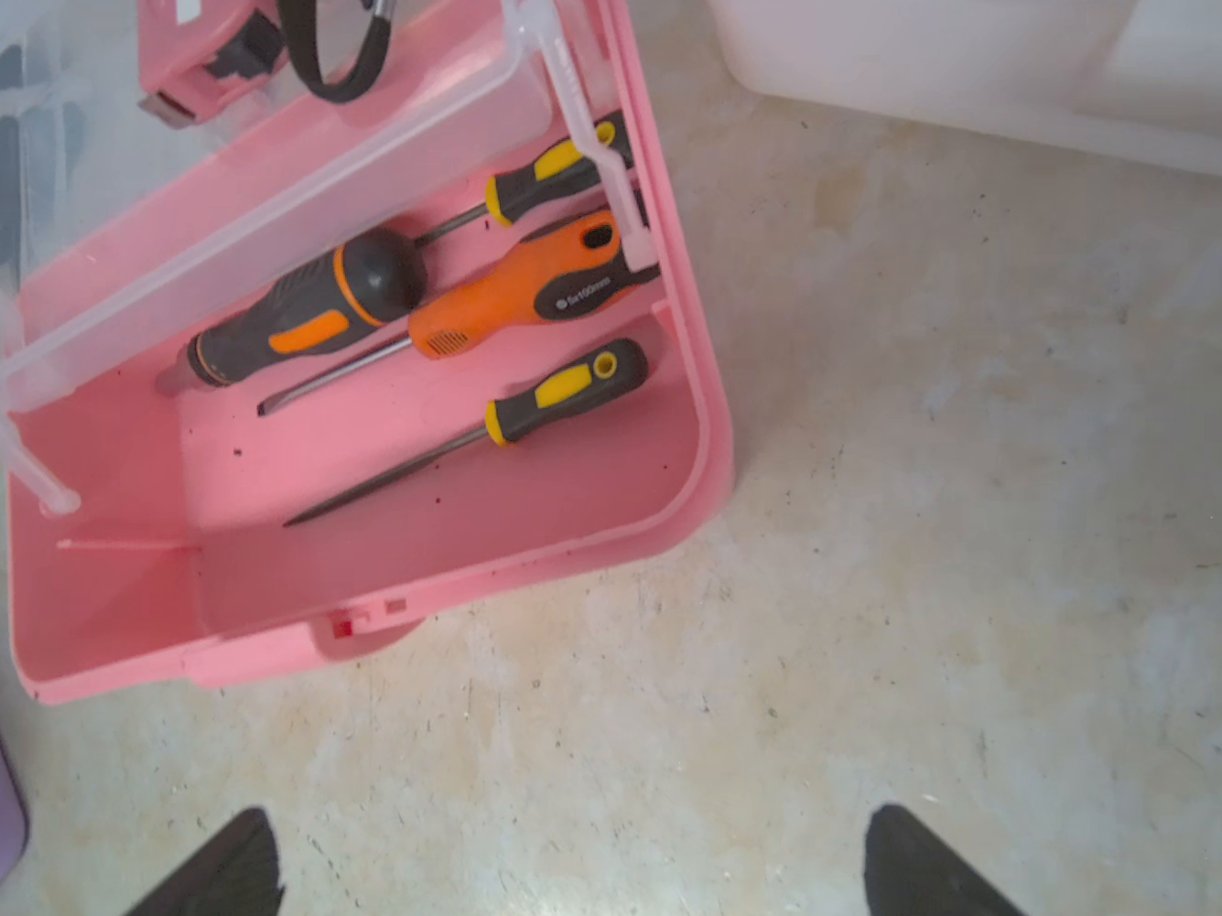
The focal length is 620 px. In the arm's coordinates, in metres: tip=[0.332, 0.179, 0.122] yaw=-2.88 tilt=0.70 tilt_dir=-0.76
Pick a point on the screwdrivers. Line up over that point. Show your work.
Screwdrivers: pixel (519, 295)
Going straight down, the gripper lands at: (718, 666)
Offset right in the image: about -0.057 m
Offset up in the image: about 0.112 m
Image right, in the arm's axes = (cos(yaw), sin(yaw)) = (cos(-2.88), sin(-2.88)) = (-0.966, -0.259)
Image up, in the arm's axes = (-sin(yaw), cos(yaw)) = (0.259, -0.966)
Move = offset right * image right + offset up * image up = -0.057 * (-0.966, -0.259) + 0.112 * (0.259, -0.966) = (0.084, -0.093) m
New position = tip + move = (0.332, 0.179) + (0.084, -0.093) = (0.416, 0.086) m
Length of the move = sqrt(0.084^2 + (-0.093)^2) = 0.125 m
Lined up before the move (within 0.02 m)? 0.125 >= 0.02, so no
